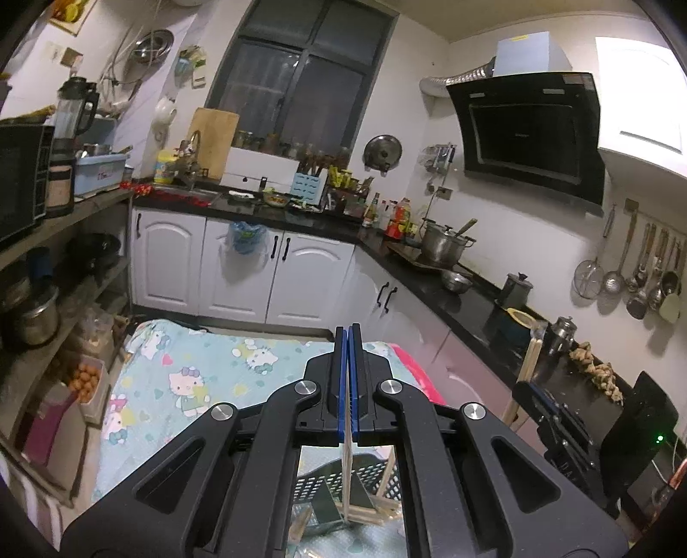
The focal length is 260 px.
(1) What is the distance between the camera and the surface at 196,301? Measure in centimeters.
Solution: 132.7 centimeters
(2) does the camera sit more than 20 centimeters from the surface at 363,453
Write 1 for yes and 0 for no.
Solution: 1
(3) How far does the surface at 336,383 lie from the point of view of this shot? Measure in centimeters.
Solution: 8.4 centimeters
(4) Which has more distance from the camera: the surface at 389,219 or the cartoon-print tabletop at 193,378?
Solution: The surface at 389,219
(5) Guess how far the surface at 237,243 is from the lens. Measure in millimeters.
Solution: 1213 millimeters
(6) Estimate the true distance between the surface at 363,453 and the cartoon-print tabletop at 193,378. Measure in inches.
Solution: 15.6 inches
